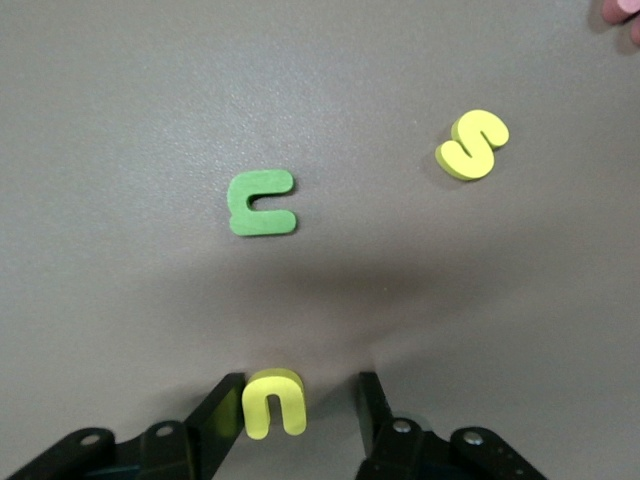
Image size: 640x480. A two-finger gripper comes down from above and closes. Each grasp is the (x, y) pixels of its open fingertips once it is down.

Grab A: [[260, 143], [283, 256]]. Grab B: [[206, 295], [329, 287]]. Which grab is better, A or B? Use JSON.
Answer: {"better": "A", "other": "misses"}

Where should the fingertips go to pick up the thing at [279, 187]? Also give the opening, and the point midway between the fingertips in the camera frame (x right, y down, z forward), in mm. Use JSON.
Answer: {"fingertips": [[201, 205], [325, 201]], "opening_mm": 46, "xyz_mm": [-22, -15, 143]}

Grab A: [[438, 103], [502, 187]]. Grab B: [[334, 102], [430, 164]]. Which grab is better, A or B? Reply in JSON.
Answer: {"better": "A", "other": "misses"}

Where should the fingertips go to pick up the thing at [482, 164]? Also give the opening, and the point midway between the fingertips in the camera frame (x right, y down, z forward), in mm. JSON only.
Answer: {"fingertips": [[422, 113], [513, 178]], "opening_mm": 42, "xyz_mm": [54, -36, 144]}

